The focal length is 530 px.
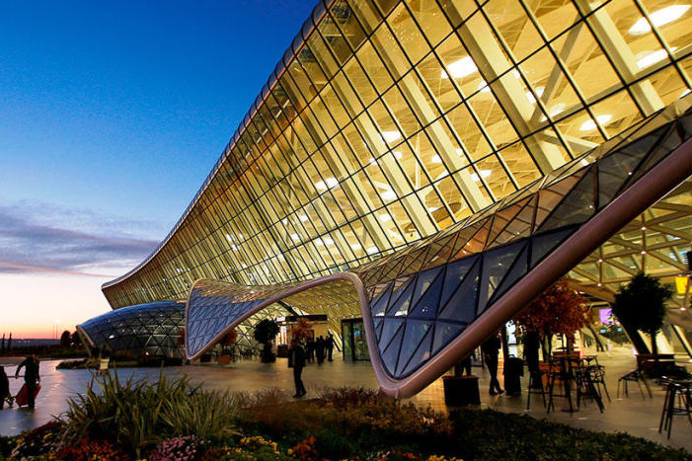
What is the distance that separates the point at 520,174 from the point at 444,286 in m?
8.59

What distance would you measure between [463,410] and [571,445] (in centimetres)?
413

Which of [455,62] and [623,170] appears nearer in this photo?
[623,170]

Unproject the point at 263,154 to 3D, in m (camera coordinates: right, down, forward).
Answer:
(-5.01, -4.56, 31.09)

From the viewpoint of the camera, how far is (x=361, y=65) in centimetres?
2082

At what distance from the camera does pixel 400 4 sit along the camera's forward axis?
18.0 meters

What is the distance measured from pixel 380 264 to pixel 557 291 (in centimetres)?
822

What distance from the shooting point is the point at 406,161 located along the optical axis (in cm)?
2269

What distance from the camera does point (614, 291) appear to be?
28.9 meters

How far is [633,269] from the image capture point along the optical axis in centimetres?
2565

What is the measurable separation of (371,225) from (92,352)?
34674mm

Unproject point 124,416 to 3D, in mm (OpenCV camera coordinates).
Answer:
(-4048, 3368, 9463)

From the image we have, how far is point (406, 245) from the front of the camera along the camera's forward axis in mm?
25721

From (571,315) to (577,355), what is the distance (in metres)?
1.22

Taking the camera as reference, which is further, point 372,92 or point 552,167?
point 372,92

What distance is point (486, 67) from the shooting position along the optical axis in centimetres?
1702

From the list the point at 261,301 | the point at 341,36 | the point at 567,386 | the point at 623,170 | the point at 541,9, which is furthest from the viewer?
the point at 261,301

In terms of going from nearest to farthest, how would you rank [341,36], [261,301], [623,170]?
[623,170], [341,36], [261,301]

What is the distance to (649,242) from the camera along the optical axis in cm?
2277

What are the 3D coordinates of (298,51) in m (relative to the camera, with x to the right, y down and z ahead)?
(-2.12, -7.83, 22.79)

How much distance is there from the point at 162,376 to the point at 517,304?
6.51 metres

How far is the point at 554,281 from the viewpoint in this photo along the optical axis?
937cm

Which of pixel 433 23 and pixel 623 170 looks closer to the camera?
pixel 623 170
